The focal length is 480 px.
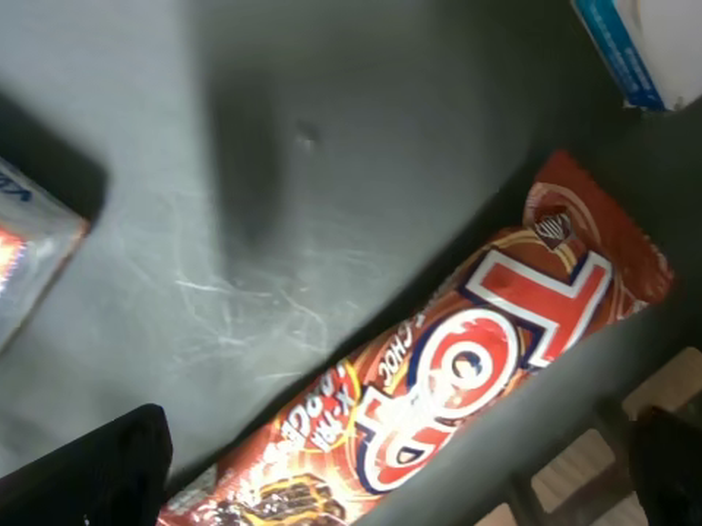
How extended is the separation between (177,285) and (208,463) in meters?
0.063

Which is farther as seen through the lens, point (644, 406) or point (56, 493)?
point (644, 406)

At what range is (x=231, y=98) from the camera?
126 millimetres

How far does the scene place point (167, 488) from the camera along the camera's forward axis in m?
0.166

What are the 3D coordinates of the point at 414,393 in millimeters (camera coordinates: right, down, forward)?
(18, 36, 130)

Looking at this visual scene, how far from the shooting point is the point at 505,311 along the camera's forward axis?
0.120m

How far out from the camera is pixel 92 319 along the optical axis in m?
0.147

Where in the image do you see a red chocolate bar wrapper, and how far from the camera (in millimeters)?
(476, 373), 125 millimeters

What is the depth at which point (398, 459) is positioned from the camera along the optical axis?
0.137 meters

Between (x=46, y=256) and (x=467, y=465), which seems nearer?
(x=46, y=256)

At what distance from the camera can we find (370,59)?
121mm

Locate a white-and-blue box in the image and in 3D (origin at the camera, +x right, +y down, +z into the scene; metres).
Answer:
(688,44), at (0.075, -0.049, 0.098)

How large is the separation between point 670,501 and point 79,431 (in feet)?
0.542

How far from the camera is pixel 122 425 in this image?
8.6 cm

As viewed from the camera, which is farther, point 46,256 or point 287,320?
point 287,320

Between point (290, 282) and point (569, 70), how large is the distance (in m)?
0.096

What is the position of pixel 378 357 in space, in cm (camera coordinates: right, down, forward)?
(0.8, 2.7, 13.4)

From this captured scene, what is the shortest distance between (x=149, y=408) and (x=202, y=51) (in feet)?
0.282

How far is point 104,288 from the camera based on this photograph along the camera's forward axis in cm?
14.4
